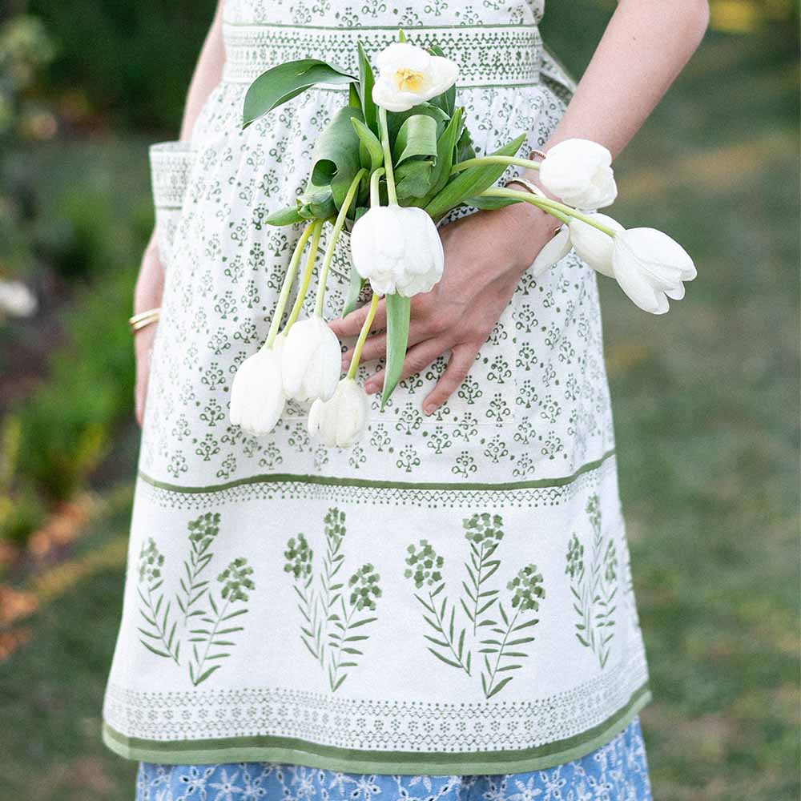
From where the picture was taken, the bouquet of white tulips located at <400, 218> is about 1.30 m away.
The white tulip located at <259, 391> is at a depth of 1.33 m.
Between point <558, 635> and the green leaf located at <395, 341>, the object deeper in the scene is point <558, 635>.
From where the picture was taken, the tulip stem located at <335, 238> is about 1.36 m away.
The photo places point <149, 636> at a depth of 1.68 m.
